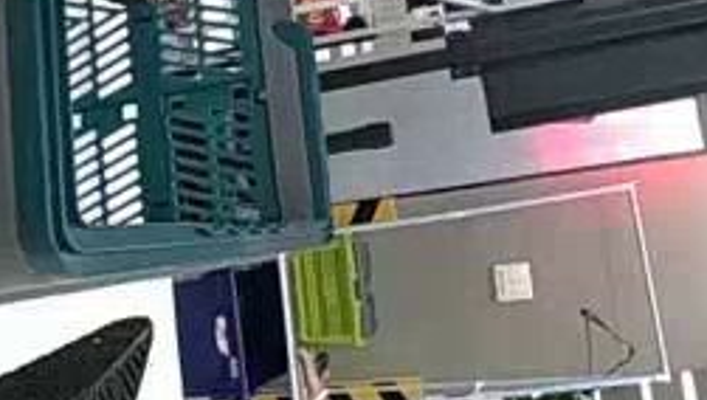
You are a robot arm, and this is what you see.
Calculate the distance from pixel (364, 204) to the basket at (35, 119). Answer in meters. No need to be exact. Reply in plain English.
Looks like 2.0 meters.
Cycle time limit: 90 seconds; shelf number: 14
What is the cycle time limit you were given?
90 seconds
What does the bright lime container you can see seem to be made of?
Plastic
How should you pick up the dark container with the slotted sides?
Grip it firmly by the rim and keep it level
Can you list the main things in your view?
I can see a dark green slotted basket, a lime green crate, a dark blue box, a grey panel with a white square on it, and yellow and black striped tape.
